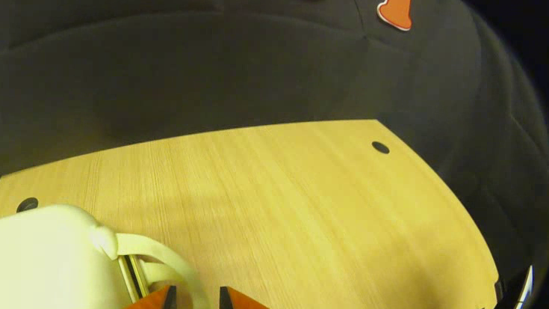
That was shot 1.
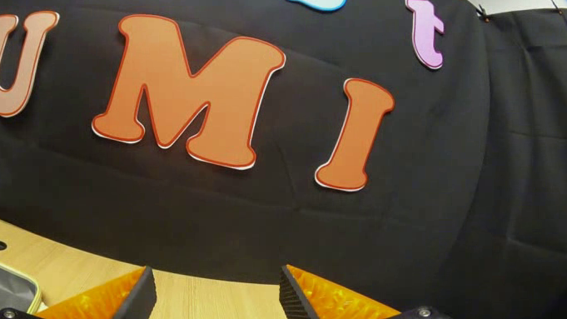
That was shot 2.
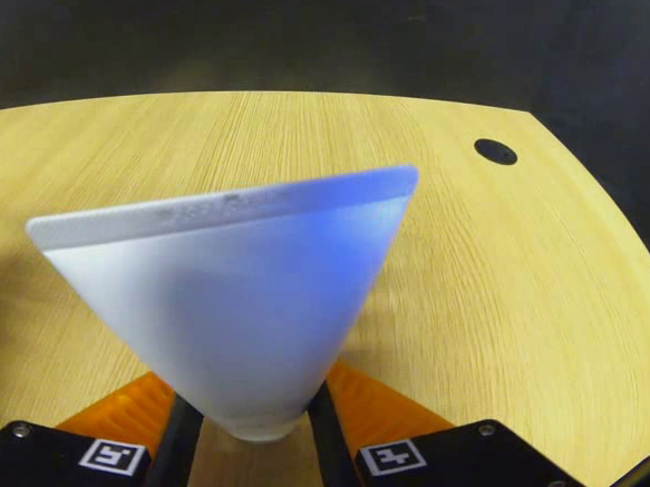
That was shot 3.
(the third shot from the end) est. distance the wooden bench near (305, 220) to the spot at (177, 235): 24.6 centimetres
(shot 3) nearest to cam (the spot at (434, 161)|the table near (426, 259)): the table near (426, 259)
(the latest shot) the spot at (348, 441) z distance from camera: 9.0 centimetres
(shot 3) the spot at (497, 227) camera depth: 29.2 centimetres
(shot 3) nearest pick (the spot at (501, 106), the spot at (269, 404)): the spot at (269, 404)
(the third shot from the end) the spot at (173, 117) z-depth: 45.6 centimetres
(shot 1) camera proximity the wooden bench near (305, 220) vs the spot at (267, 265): the spot at (267, 265)
